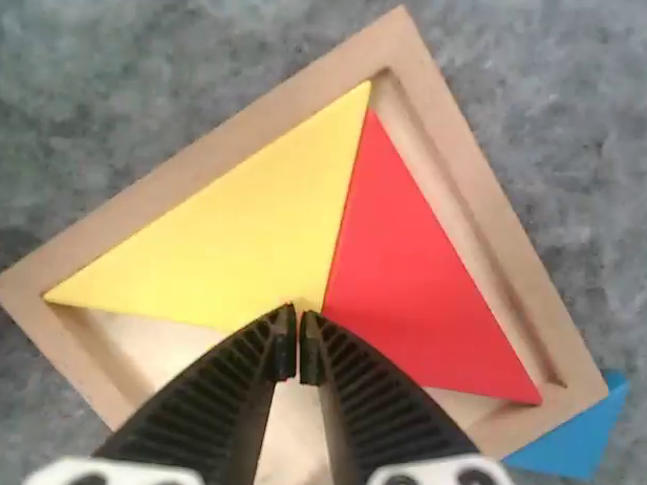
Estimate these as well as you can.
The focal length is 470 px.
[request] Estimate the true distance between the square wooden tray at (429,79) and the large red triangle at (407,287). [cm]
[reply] 5.3 centimetres
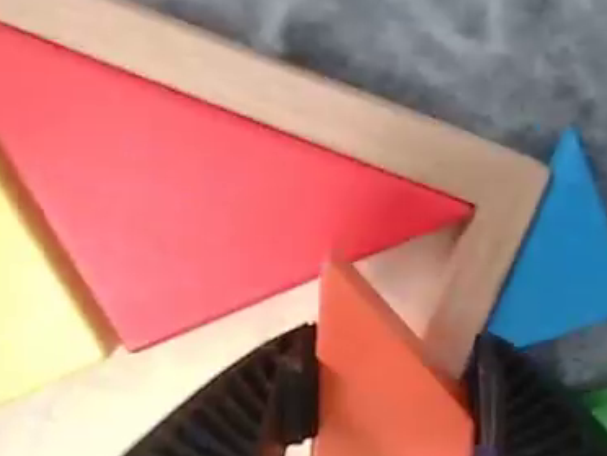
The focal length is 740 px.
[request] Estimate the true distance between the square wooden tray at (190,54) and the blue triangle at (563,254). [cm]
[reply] 7.2 centimetres
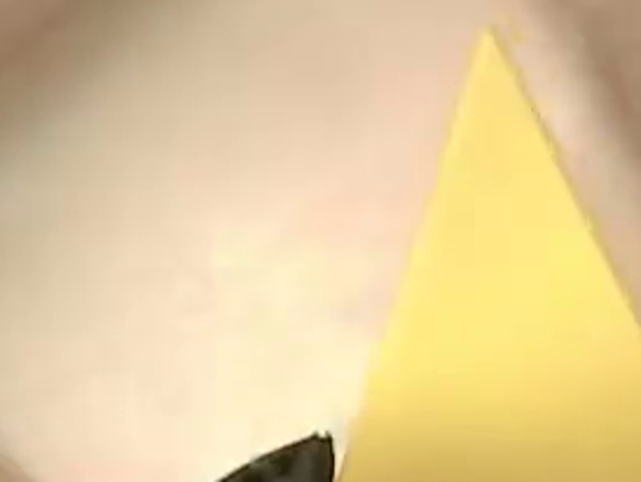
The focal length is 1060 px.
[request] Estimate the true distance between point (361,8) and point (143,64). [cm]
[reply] 2.9 centimetres
